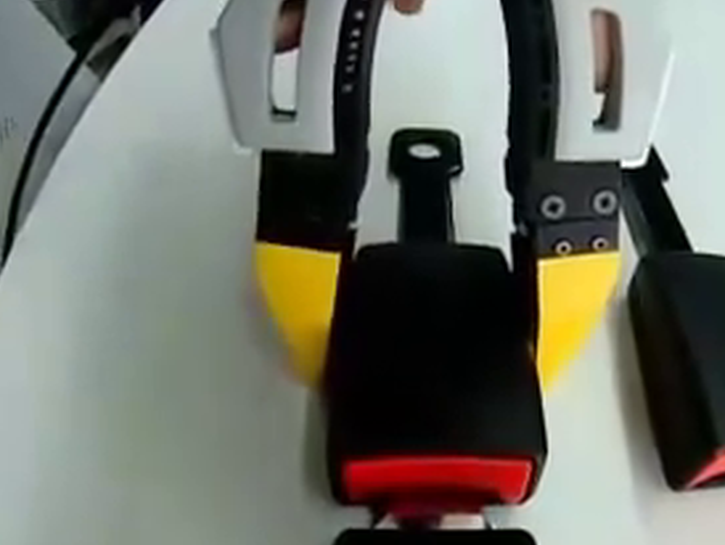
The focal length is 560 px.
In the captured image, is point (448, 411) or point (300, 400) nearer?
point (448, 411)

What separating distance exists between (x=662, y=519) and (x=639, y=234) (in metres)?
0.102

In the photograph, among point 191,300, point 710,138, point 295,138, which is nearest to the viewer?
point 295,138

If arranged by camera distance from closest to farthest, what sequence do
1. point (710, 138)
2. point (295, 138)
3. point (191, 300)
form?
point (295, 138) < point (191, 300) < point (710, 138)

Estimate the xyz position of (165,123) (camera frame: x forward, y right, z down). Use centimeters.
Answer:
(25.4, -9.4, -7.5)

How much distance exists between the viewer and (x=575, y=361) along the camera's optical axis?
0.164 meters

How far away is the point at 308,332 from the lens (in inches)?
5.47

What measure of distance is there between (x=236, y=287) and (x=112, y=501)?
0.080m

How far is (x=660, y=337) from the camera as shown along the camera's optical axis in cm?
14.4

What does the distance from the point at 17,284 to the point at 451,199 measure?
0.557 ft

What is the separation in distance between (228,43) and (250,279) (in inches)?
3.70

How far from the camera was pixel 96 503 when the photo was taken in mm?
139

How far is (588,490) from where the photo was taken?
137 millimetres

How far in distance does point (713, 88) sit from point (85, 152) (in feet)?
1.126

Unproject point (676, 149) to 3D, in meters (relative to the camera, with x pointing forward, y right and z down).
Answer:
(0.236, 0.146, -0.066)

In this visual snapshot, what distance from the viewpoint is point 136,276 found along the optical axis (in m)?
0.193

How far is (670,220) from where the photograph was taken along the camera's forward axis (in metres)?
0.185

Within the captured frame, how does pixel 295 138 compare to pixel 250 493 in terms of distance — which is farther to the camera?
pixel 250 493

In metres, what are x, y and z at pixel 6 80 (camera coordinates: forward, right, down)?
(0.246, -0.188, -0.114)

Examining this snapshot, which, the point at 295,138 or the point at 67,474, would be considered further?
the point at 67,474

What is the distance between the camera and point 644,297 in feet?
0.510

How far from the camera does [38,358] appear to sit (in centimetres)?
17.2

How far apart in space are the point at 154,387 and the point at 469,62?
22.0 cm
